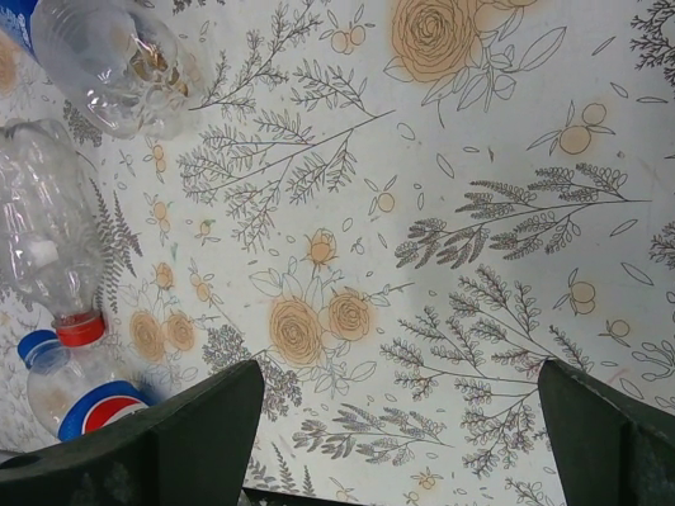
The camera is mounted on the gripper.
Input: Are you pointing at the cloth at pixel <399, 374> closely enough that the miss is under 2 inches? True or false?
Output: false
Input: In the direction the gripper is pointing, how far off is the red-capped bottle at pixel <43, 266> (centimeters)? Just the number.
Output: 15.3
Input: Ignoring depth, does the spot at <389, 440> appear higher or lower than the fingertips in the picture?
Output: lower
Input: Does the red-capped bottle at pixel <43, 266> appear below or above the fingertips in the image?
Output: above
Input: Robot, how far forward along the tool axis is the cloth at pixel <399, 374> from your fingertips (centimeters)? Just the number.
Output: 5.9
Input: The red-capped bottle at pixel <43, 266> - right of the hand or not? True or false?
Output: false
